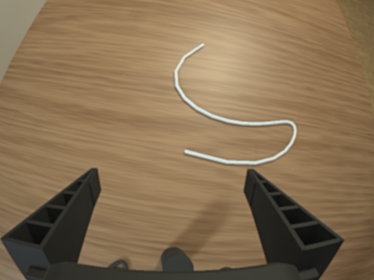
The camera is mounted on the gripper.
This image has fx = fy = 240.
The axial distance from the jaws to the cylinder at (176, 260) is 3 cm.
